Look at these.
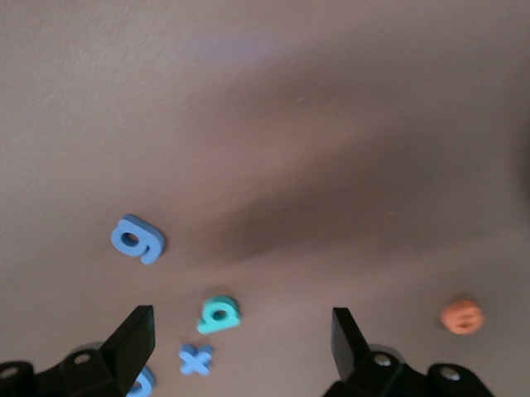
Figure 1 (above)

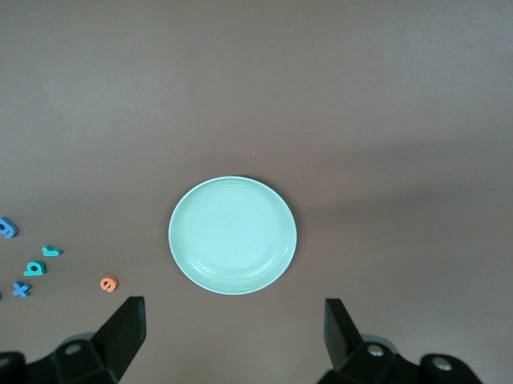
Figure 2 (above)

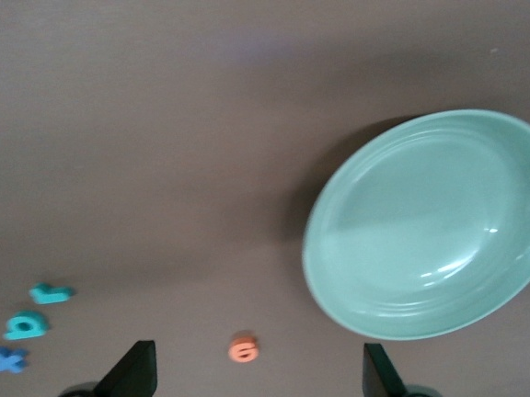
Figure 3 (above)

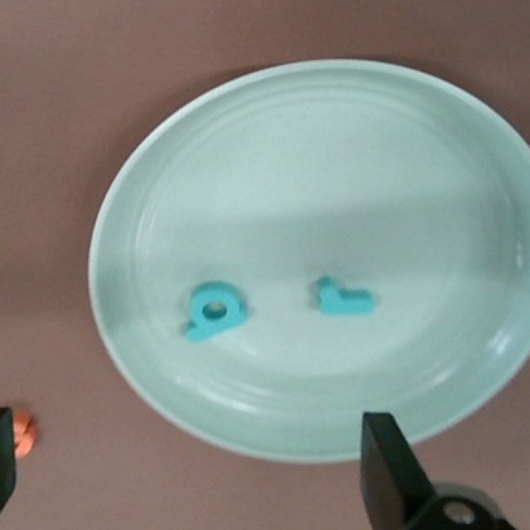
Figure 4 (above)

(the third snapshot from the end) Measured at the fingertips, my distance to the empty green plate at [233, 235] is 34.1 centimetres.
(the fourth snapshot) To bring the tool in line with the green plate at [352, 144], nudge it right.
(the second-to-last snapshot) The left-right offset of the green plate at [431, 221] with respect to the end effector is 12.7 centimetres right.
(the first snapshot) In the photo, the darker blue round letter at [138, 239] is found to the left of the gripper.
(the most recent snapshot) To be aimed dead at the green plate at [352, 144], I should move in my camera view up.
